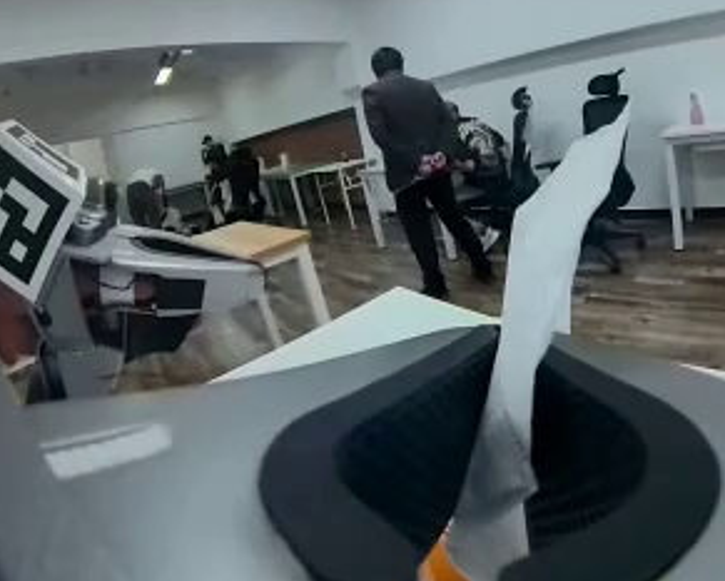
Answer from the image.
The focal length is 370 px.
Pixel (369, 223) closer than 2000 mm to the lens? no
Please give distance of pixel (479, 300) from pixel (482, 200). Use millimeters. They're about 725 mm apart.
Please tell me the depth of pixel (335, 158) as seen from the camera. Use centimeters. Roughly 458.2 cm from the viewpoint.
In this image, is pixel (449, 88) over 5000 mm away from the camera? no
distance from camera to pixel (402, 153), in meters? About 1.696 m.
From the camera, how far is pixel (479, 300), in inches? 77.0 in, roughly.
